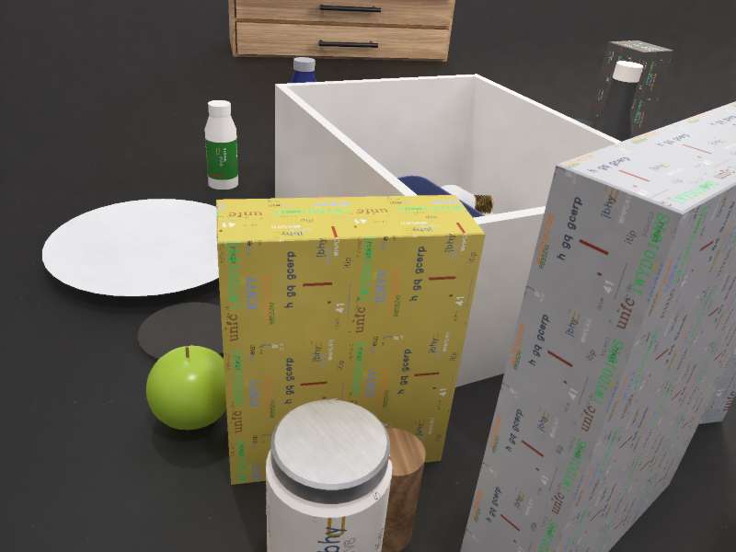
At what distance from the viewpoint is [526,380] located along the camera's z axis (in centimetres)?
30.6

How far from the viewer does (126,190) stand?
87.4 centimetres

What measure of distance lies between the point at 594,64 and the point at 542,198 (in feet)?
3.945

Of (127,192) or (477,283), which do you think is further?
(127,192)

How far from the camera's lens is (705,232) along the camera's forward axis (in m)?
0.254

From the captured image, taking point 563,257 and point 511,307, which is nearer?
point 563,257

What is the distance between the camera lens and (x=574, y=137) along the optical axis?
2.396 ft

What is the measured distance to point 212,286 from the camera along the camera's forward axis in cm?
68.8

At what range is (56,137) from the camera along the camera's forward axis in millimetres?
1022

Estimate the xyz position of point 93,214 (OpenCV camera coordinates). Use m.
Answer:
(-0.338, -0.075, 0.773)

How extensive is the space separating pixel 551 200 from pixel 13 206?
0.767 metres

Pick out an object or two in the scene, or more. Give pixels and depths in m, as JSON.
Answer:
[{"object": "bottle", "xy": [221, 146], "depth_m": 0.867}, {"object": "coaster", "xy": [181, 329], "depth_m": 0.613}, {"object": "box", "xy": [342, 312], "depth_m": 0.403}, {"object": "jar", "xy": [327, 479], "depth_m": 0.318}]

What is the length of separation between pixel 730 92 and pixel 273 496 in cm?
174.8

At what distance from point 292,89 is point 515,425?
573 millimetres

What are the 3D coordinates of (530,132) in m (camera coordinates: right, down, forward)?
(0.206, -0.183, 0.797)

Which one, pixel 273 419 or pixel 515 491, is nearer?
pixel 515 491

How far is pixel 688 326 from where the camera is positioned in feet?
1.003

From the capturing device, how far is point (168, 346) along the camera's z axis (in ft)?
1.937
